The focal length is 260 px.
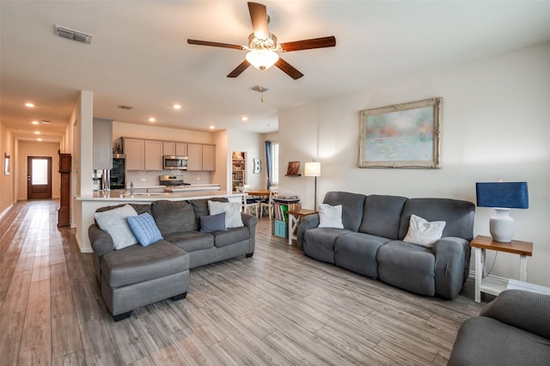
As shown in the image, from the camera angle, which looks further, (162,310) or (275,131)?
(275,131)

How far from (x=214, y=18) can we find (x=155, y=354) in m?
2.85

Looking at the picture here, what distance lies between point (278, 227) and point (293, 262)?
4.75ft

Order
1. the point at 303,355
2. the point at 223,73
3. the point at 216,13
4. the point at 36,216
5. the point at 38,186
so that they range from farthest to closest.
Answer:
1. the point at 38,186
2. the point at 36,216
3. the point at 223,73
4. the point at 216,13
5. the point at 303,355

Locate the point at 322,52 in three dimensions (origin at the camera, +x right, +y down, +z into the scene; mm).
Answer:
(566, -1545, 3037)

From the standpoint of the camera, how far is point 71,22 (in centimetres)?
244

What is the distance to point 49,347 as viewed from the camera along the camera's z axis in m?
1.97

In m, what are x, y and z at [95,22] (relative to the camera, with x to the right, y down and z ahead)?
(-1.71, -1.53, 2.44)

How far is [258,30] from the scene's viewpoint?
83.0 inches

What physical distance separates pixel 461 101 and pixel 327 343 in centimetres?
338

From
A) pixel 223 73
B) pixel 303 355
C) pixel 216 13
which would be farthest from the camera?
pixel 223 73

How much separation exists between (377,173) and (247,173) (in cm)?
528

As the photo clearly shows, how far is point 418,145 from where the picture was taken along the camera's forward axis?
373cm

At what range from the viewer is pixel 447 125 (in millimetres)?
3488

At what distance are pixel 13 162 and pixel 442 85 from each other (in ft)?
44.3

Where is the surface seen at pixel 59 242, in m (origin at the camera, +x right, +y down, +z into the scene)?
(-4.02, 1.11, 4.78)

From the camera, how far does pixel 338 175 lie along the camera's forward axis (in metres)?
4.77

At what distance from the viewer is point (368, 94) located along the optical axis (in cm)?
430

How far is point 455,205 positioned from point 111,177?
746 centimetres

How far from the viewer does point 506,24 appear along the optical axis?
2.47 metres

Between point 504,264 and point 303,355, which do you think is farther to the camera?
point 504,264

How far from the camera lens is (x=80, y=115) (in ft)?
14.8

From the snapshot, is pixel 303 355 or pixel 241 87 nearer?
pixel 303 355
